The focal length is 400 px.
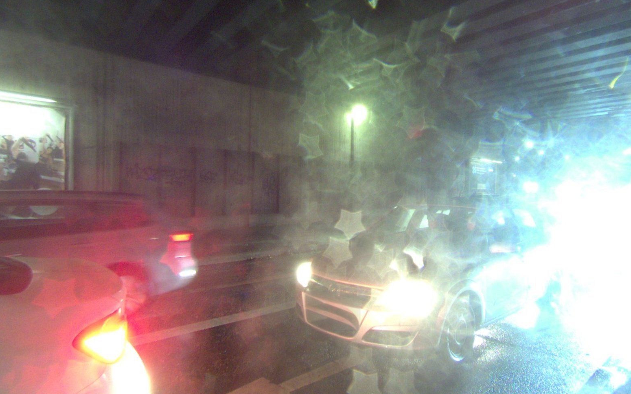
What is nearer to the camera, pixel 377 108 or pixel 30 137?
pixel 30 137

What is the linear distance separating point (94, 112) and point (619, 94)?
1847cm

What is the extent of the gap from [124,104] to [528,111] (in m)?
18.2

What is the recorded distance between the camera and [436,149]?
70.1 ft

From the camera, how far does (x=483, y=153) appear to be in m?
25.3

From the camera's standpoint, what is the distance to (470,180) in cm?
2385

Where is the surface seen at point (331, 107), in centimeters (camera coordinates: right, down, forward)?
(64, -339, 1578)

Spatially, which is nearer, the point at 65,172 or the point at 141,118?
the point at 65,172

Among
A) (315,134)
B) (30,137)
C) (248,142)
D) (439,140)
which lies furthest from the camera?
(439,140)

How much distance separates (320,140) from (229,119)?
405 centimetres

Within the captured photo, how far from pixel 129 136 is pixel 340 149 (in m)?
8.22

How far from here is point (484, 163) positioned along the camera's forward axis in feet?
82.0

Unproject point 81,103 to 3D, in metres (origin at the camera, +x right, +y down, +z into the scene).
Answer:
(-5.77, -2.22, 9.72)

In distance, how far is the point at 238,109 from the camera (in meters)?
12.9

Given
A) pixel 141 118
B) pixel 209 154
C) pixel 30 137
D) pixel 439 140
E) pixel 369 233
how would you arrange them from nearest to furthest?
pixel 369 233 < pixel 30 137 < pixel 141 118 < pixel 209 154 < pixel 439 140

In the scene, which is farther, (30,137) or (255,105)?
(255,105)

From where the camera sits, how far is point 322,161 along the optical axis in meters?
15.5

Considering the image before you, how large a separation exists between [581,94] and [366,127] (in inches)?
332

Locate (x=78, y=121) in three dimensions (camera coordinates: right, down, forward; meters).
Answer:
(-5.81, -1.77, 9.66)

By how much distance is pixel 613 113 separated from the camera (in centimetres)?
1957

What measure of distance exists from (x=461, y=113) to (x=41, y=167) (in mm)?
17777

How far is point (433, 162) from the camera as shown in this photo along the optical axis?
2117 centimetres

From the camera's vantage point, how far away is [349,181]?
16648 mm
